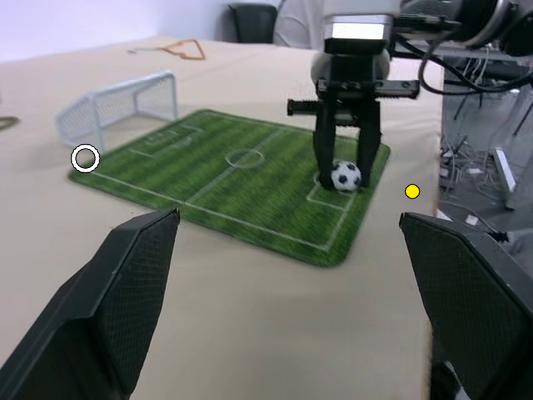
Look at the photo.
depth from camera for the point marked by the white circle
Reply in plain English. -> The photo places the point marked by the white circle at a depth of 30.2 cm.
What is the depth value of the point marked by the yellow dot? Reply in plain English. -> Measured from the camera, the point marked by the yellow dot is 25.6 cm away.
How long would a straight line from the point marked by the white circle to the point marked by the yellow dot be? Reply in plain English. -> The segment joining the point marked by the white circle and the point marked by the yellow dot has a length of 28.7 cm.
